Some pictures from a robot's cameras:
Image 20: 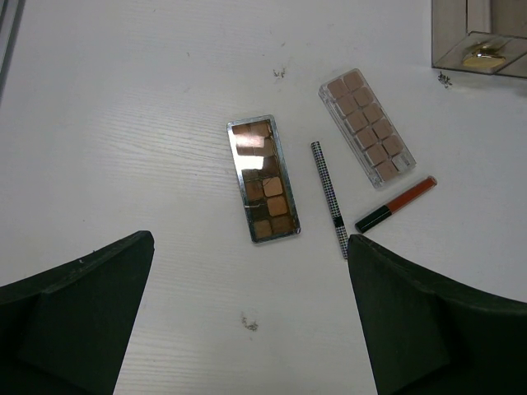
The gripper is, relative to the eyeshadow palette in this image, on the left.
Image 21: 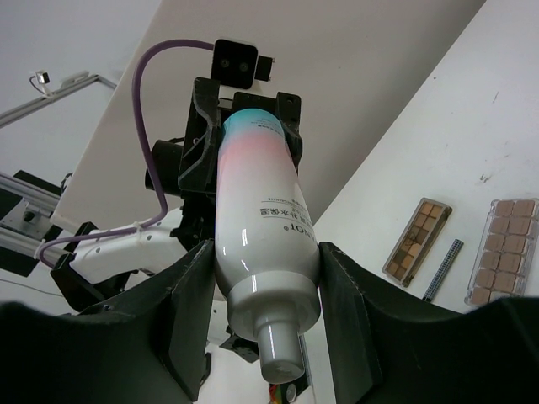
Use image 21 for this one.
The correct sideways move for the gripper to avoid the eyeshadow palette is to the left.
